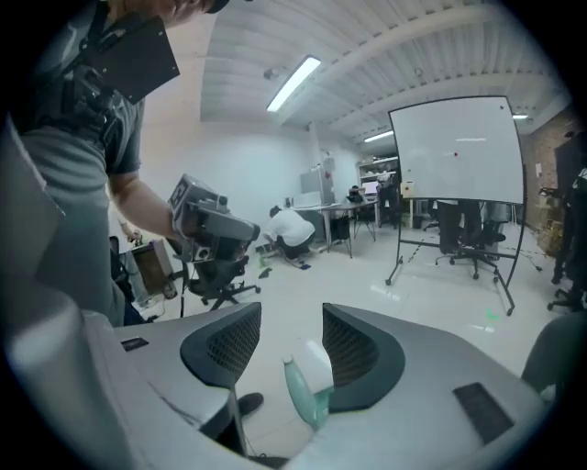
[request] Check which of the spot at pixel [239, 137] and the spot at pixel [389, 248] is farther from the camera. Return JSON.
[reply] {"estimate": "spot at pixel [239, 137]"}
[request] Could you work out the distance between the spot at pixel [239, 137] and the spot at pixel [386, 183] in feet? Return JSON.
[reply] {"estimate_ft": 11.2}
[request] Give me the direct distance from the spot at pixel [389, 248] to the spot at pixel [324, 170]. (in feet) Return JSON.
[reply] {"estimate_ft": 6.9}
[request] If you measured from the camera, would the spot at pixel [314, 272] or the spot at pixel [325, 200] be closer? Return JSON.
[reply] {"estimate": "spot at pixel [314, 272]"}
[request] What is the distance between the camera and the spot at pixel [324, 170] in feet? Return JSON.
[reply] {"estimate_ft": 9.7}
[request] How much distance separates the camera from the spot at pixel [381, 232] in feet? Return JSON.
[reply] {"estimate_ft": 9.7}
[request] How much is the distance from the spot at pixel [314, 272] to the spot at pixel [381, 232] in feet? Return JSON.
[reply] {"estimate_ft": 7.2}
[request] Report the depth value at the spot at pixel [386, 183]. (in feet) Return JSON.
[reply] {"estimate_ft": 9.0}
